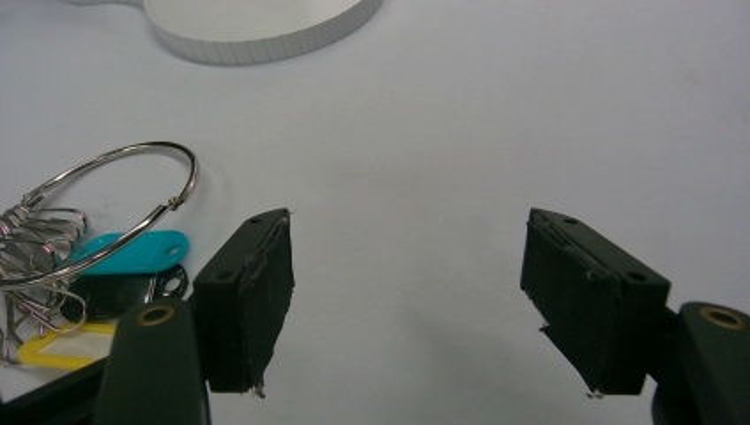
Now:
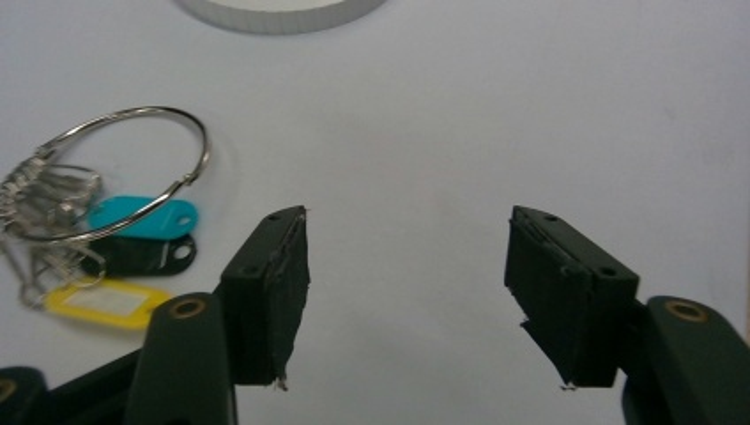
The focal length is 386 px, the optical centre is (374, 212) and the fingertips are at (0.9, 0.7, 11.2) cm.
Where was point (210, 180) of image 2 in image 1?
[200, 208]
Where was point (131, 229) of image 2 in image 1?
[116, 262]
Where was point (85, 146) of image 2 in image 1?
[74, 190]
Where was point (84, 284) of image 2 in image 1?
[64, 330]
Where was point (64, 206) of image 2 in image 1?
[47, 247]
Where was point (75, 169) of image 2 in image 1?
[60, 211]
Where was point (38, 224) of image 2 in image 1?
[18, 271]
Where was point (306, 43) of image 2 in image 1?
[295, 67]
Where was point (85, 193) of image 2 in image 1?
[70, 234]
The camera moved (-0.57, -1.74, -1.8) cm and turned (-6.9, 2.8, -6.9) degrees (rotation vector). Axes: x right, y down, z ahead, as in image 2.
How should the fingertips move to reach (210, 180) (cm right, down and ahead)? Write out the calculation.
Match in image 1: (200, 208)
Lens distortion: small
Without the rotation = (200, 208) rotated by (6.9, -2.8, 6.9) degrees = (179, 138)
Disparity in y = 138 - 180 = -42 px
Pixels from centre = 138 - 212 = -74 px
Depth = (focal length * move down - pixels from centre * move ahead) / disparity = (386 * (-1.74) - (-74) * (-1.8)) / (-42) = (-671.64 - 133.2) / (-42) = -804.84 / (-42) = 19.2 cm
Right of the camera = (x - centre x) * depth / focal length = (210 - 374) * 19.2 / 386 = -8.2 cm
Down from the camera = (y - centre y) * depth / focal length = (180 - 212) * 19.2 / 386 = -1.6 cm
Offset = (right, down, depth) - fingertips = (-8.2, -1.6, 19.2) - (0.9, 0.7, 11.2) = (-9.1, -2.3, 8.0) cm
Between the fingers? no
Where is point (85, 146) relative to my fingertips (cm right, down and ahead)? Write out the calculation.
Match in image 1: (74, 190)
Lens distortion: small
Without the rotation = (74, 190) rotated by (6.9, -2.8, 6.9) degrees = (44, 101)
Disparity in y = 101 - 146 = -45 px
Pixels from centre = 101 - 212 = -111 px
Depth = (focal length * move down - pixels from centre * move ahead) / disparity = (386 * (-1.74) - (-111) * (-1.8)) / (-45) = (-671.64 - 199.8) / (-45) = -871.44 / (-45) = 19.4 cm
Right of the camera: about -14.7 cm
Down from the camera: about -3.4 cm
Offset = (right, down, depth) - fingertips = (-14.7, -3.4, 19.4) - (0.9, 0.7, 11.2) = (-15.6, -4.1, 8.2) cm
Between the fingers? no
